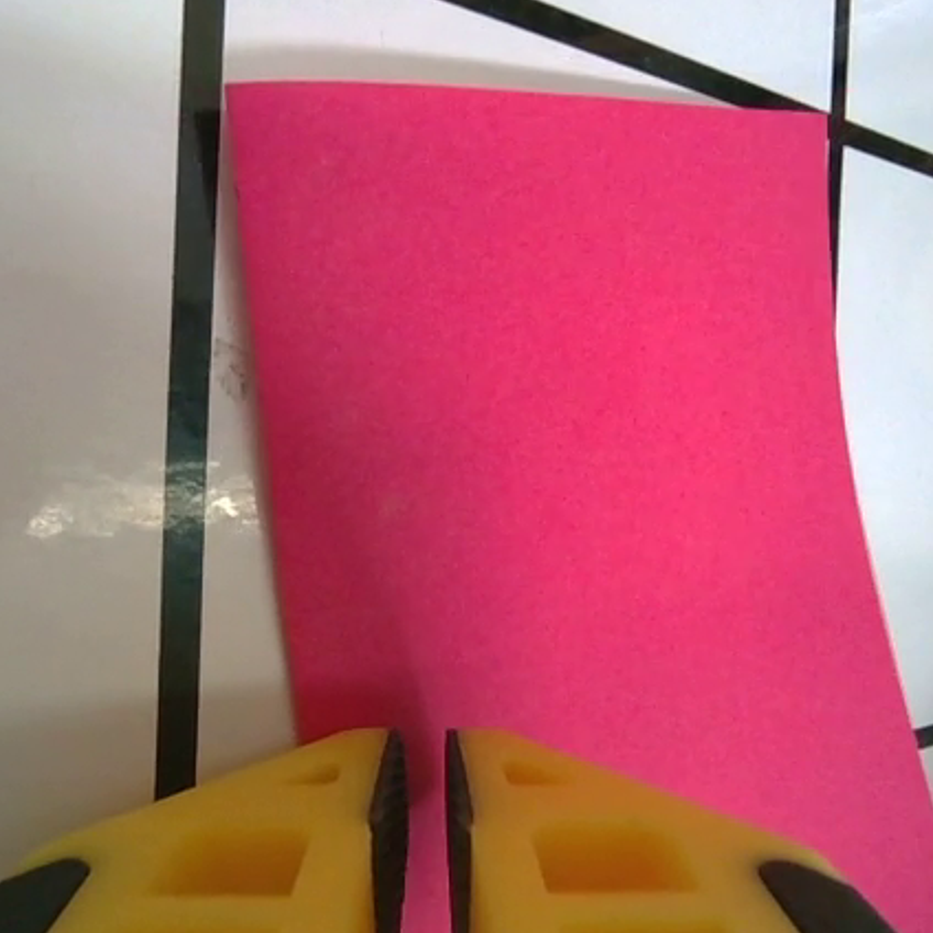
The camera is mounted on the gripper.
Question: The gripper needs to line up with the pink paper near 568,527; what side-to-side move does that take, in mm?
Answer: That's 18 millimeters to the right.

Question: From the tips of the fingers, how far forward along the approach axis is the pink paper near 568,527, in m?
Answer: Roughly 0.022 meters.

